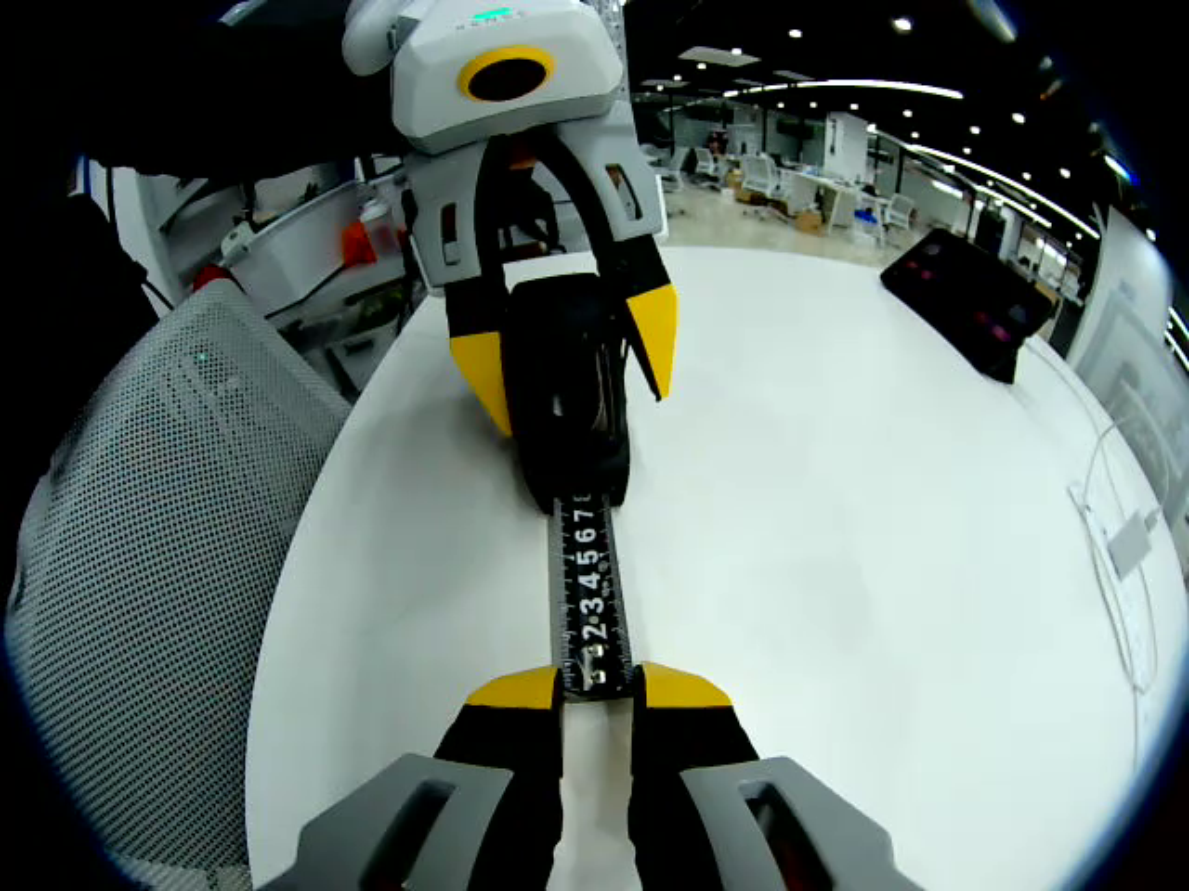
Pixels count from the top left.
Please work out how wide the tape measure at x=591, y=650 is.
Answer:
2.3cm
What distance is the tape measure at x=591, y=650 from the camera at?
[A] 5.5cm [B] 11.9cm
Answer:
B
